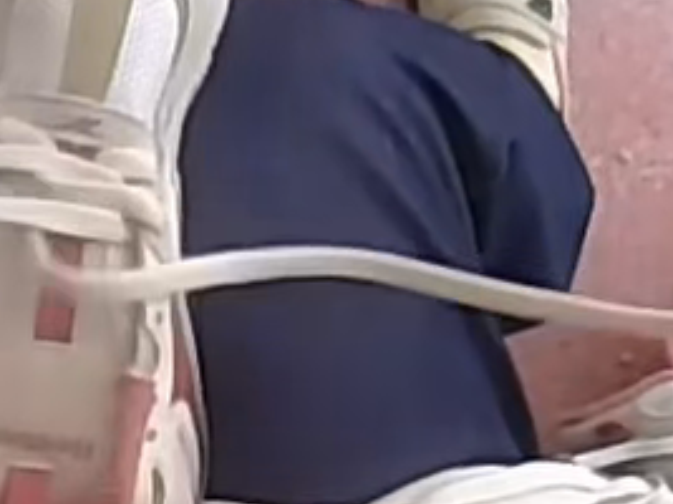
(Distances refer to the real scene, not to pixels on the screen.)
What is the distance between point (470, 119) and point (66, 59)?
152 mm

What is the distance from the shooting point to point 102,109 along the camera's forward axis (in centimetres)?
44.3

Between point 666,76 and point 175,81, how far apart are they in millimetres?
583

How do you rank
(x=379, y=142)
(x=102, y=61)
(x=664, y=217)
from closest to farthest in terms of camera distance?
(x=102, y=61) → (x=379, y=142) → (x=664, y=217)

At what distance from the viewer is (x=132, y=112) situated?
1.470 ft

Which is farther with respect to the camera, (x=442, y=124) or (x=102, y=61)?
(x=442, y=124)

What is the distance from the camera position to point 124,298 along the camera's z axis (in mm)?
440

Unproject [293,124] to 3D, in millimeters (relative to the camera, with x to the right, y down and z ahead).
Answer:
(-13, -39, 500)

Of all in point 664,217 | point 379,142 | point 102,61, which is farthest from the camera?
point 664,217

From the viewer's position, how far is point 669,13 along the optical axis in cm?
100.1

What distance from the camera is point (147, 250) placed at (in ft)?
1.46

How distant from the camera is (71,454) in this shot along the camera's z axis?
434 mm

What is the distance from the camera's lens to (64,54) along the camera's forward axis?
0.44m

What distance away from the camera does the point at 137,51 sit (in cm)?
44.8

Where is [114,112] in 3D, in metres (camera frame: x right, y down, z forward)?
(-0.060, -0.038, 0.445)

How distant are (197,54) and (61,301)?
0.09 meters

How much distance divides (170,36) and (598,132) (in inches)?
22.13

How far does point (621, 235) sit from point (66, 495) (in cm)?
58.2

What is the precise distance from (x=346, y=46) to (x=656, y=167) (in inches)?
19.76

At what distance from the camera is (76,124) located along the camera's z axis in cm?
44.1

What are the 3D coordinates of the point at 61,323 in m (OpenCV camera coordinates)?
(-0.073, 0.019, 0.434)

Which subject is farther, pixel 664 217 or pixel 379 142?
pixel 664 217

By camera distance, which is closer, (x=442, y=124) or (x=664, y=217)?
(x=442, y=124)
